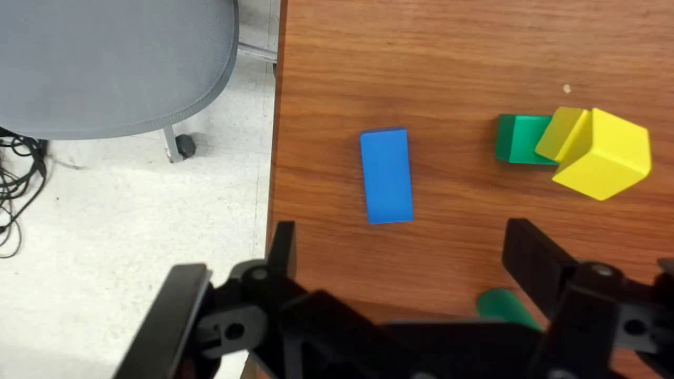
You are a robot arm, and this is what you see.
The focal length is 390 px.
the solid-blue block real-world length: 6 cm
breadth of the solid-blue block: 3 cm
